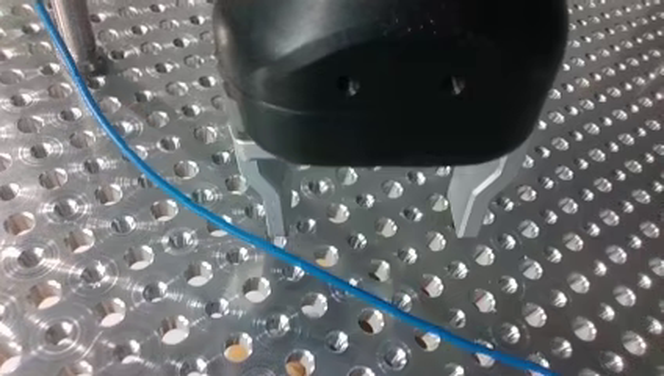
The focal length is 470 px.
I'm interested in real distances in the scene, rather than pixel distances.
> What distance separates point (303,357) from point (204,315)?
34 mm
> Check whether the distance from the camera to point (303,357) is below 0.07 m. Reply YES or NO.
NO
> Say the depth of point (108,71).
205 mm
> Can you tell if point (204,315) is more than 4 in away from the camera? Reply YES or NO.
YES
